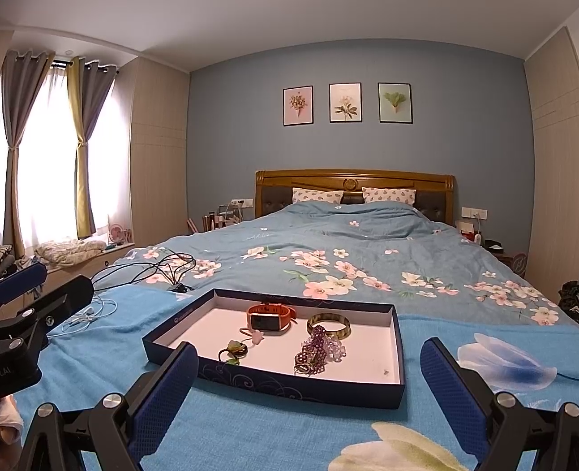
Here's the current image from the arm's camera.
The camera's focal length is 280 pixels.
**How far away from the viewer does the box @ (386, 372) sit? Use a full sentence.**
Looking through the camera, the box @ (386, 372) is about 26.5cm away.

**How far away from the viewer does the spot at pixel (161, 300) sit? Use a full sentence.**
Looking through the camera, the spot at pixel (161, 300) is about 47.2cm away.

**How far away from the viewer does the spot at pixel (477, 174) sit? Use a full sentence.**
Looking through the camera, the spot at pixel (477, 174) is about 196.3cm away.

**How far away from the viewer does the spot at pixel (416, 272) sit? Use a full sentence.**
Looking through the camera, the spot at pixel (416, 272) is about 92.4cm away.

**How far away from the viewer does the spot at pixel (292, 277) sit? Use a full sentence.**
Looking through the camera, the spot at pixel (292, 277) is about 70.7cm away.

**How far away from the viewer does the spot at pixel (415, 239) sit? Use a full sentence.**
Looking through the camera, the spot at pixel (415, 239) is about 145.2cm away.

